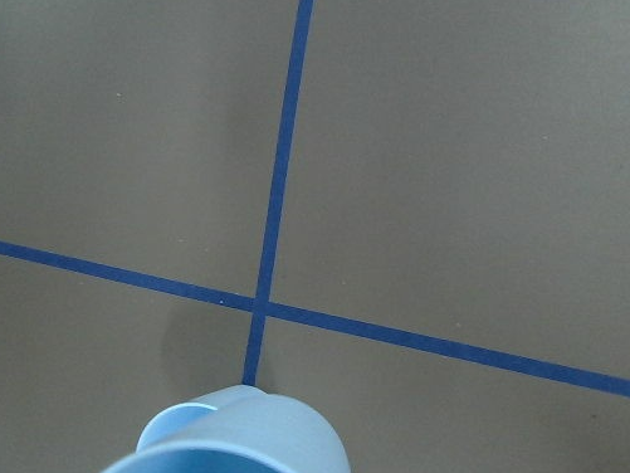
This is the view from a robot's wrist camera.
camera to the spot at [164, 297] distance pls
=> 16.3 in
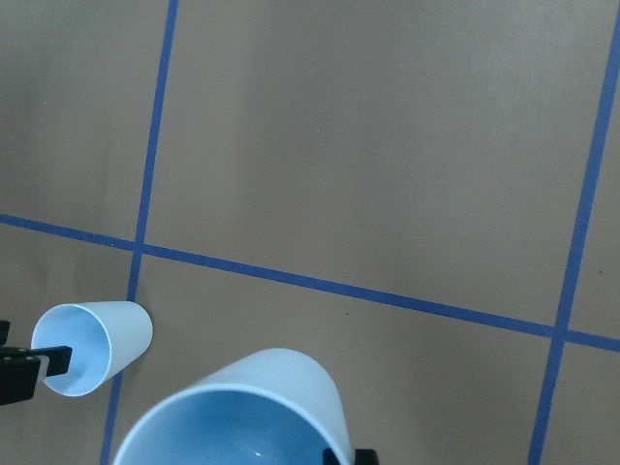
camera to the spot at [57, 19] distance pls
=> 18.3 in
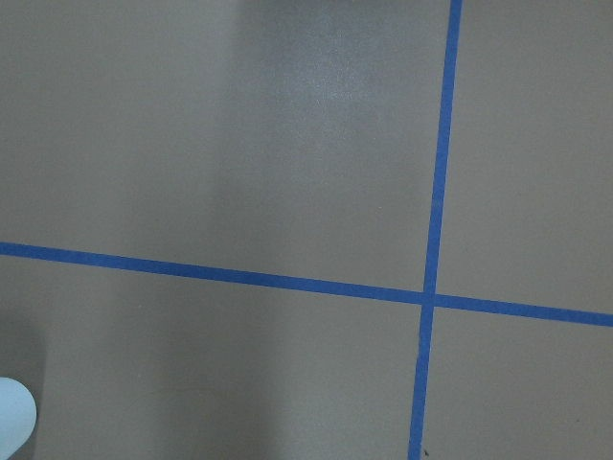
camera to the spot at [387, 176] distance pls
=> 14.5 in
